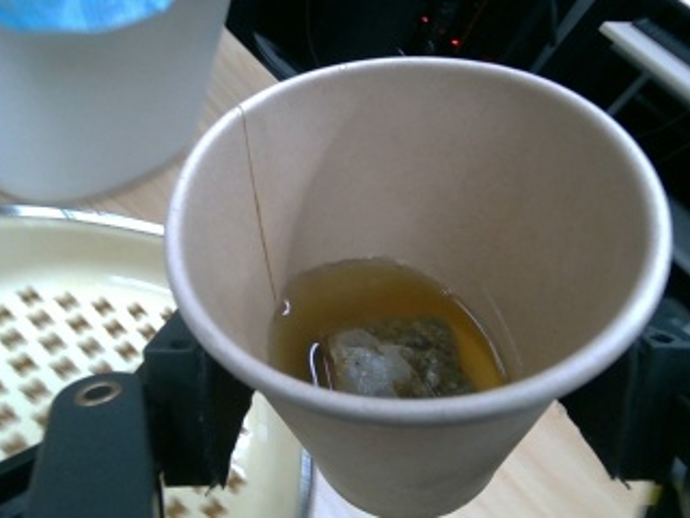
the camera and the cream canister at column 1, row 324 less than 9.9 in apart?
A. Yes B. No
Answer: A
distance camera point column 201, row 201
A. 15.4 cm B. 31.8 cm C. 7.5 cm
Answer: C
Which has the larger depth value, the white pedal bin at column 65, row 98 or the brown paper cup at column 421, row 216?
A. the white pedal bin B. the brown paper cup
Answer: A
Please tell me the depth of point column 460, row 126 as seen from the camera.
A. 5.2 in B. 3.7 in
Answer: B
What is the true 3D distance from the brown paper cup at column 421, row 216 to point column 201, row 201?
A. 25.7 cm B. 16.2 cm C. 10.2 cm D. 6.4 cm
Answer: D
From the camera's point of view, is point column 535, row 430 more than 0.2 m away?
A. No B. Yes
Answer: B
